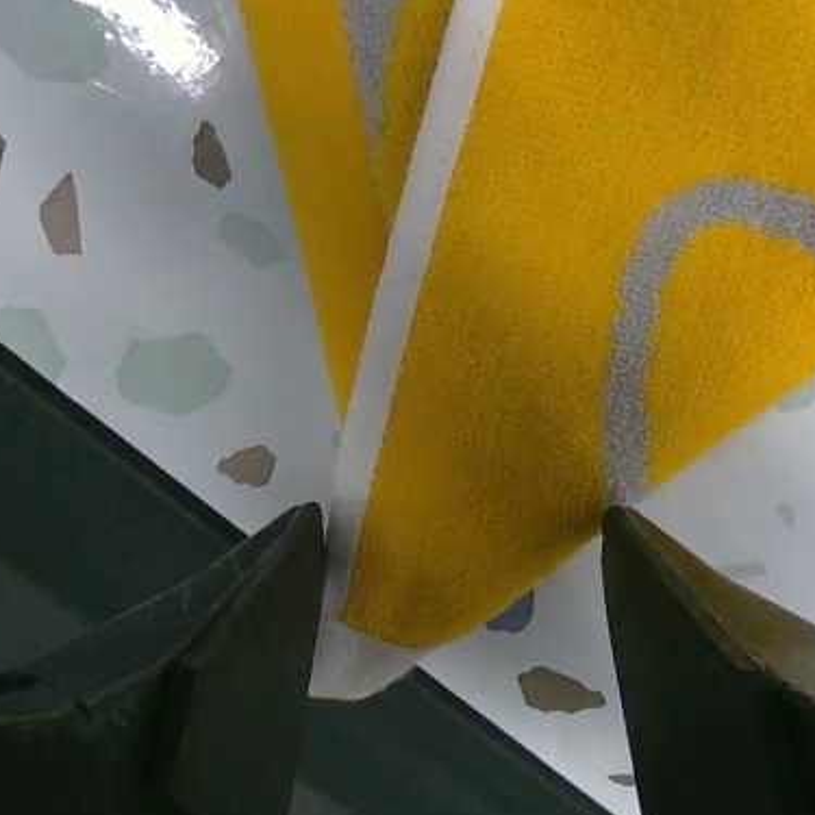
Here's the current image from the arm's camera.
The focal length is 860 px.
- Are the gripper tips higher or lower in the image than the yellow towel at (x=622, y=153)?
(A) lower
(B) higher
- A
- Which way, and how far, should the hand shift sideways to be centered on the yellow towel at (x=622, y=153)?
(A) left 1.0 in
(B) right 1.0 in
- B
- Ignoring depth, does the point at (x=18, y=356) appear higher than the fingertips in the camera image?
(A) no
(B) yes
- B
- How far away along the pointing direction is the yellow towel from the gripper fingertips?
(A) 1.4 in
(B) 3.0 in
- A
